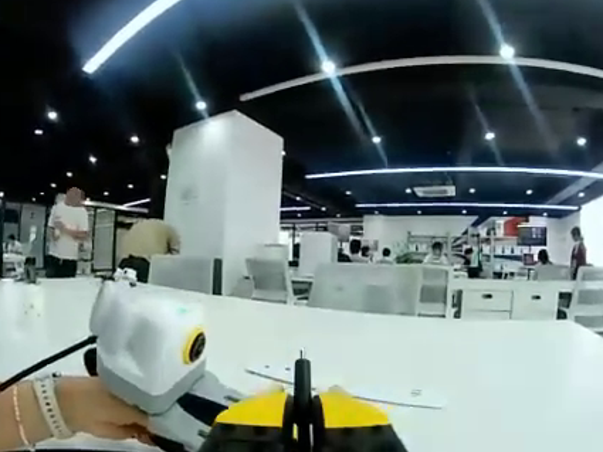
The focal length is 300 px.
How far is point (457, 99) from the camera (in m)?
2.98
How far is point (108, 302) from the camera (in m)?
0.16
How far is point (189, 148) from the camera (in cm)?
325.7
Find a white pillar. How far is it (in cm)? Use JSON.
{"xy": [222, 203], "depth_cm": 300.0}
